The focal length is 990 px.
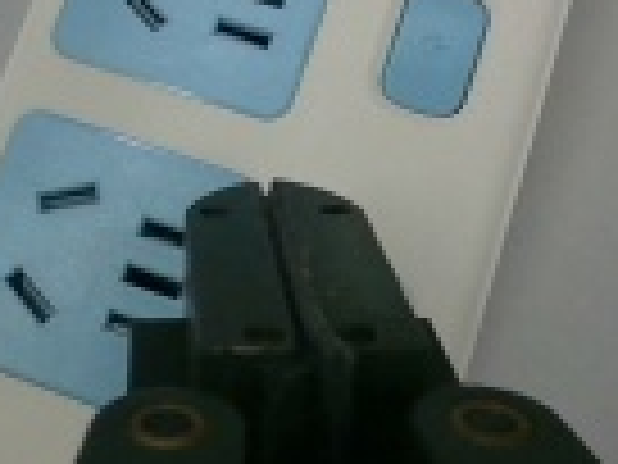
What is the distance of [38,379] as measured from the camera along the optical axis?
12.5 cm

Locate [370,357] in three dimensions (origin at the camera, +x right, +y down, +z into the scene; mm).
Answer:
(5, 10, 79)

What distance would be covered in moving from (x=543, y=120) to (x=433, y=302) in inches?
1.98

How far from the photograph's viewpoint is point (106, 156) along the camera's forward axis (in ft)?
0.43

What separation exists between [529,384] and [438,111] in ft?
0.16

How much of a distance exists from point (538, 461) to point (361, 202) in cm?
6.7

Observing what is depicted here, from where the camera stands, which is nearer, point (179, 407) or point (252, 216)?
point (179, 407)

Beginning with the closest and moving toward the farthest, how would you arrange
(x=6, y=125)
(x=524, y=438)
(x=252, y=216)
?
(x=524, y=438), (x=252, y=216), (x=6, y=125)

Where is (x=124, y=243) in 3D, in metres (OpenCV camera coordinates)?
(-0.025, 0.001, 0.130)

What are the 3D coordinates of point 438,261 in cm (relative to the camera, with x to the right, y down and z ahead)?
(1.7, 0.4, 13.4)

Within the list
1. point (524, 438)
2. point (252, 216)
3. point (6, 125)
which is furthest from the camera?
point (6, 125)

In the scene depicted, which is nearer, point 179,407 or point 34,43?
point 179,407

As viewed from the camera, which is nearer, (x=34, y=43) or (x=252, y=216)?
(x=252, y=216)

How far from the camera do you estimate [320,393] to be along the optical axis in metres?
0.08

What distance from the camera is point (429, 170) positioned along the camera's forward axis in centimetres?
13.6

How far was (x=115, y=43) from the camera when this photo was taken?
13.5 cm

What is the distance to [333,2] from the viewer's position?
13.9 centimetres

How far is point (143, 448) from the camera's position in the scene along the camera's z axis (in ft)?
0.23

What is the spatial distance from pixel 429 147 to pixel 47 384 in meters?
0.06

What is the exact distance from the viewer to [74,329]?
127 mm

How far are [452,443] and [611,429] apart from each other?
0.311 ft

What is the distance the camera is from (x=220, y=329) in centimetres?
8.1
